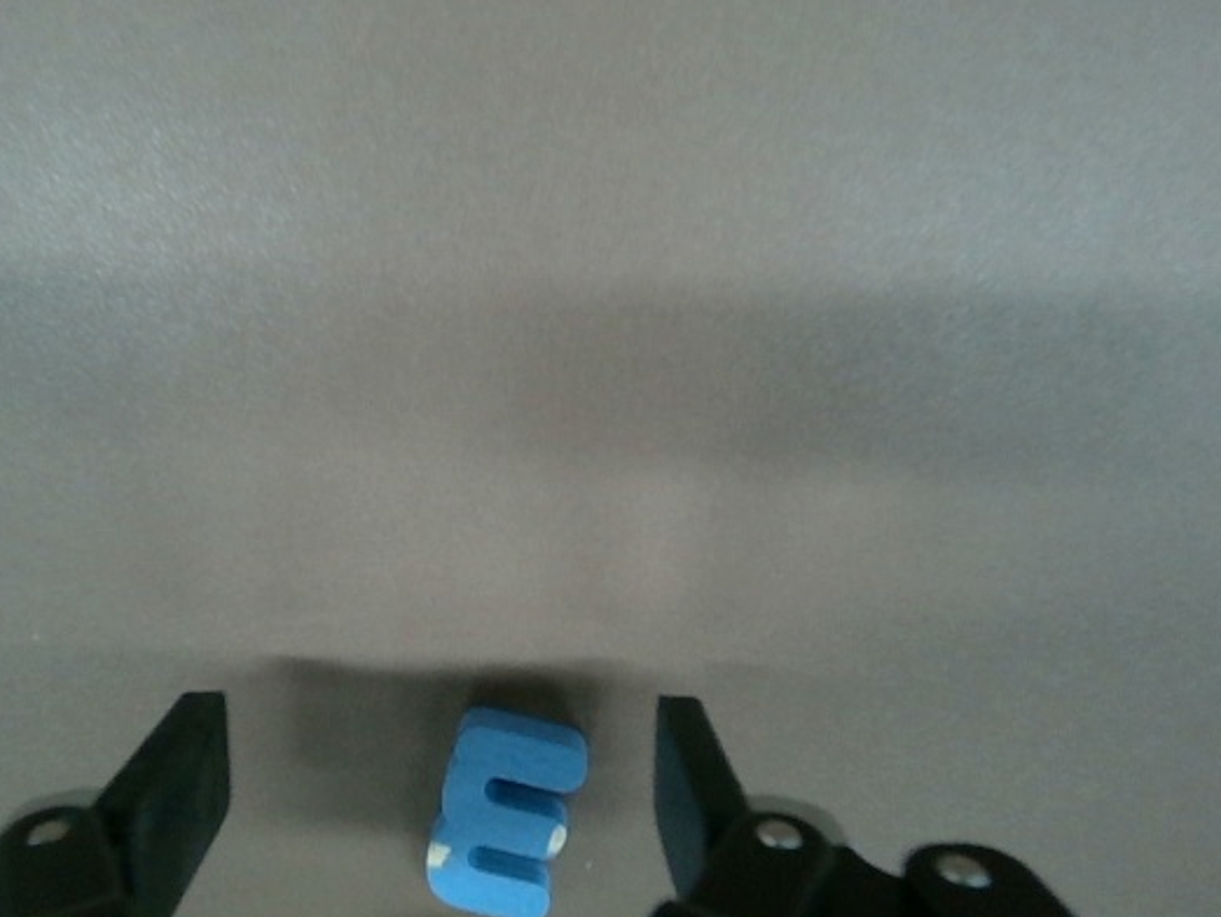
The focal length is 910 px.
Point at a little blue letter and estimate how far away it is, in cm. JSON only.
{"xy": [504, 812], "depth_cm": 16.1}
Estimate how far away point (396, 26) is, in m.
0.151
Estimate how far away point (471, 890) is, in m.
0.163
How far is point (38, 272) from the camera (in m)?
0.158
